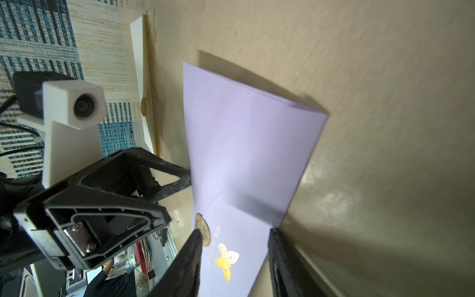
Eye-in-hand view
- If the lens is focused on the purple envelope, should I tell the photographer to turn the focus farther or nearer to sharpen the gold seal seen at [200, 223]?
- Farther
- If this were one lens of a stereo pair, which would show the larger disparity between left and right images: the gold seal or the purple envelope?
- The purple envelope
